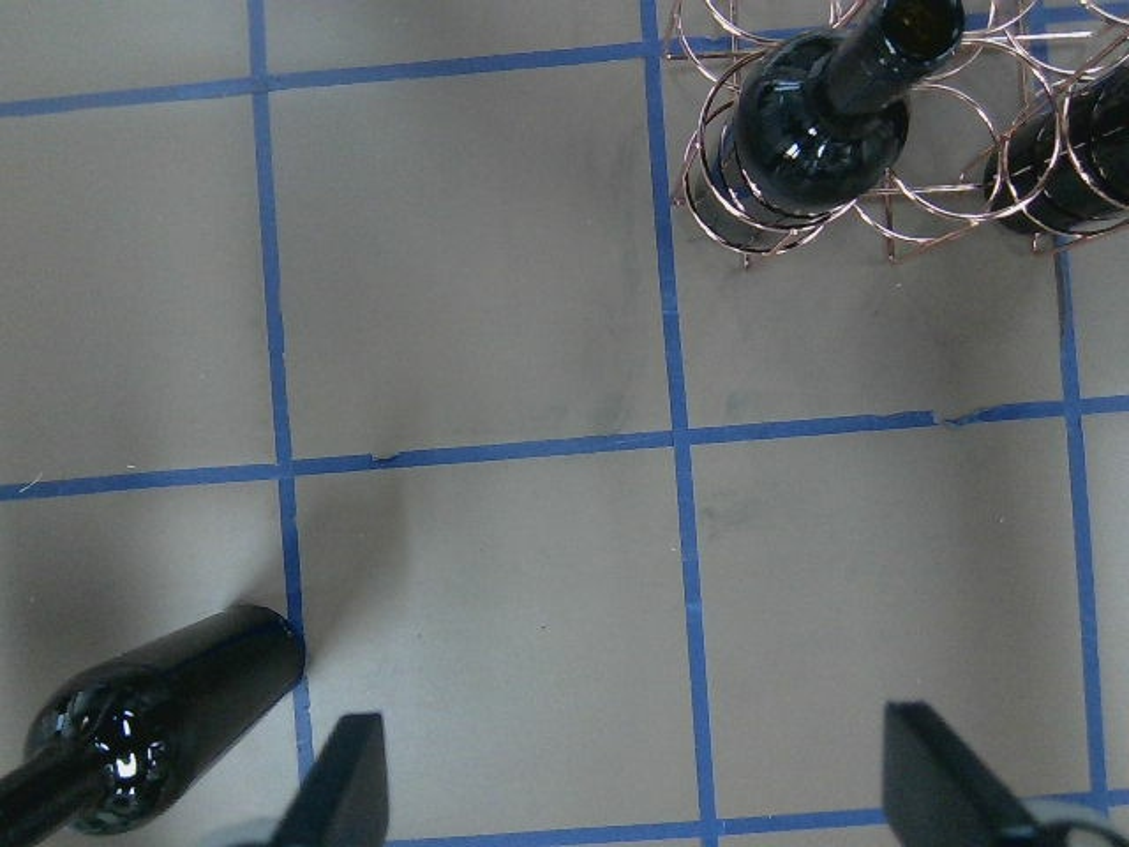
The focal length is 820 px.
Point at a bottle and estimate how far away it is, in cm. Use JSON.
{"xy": [138, 724], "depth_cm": 34.3}
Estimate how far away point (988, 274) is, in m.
0.49
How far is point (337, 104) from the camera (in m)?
0.50
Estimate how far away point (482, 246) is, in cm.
49.9
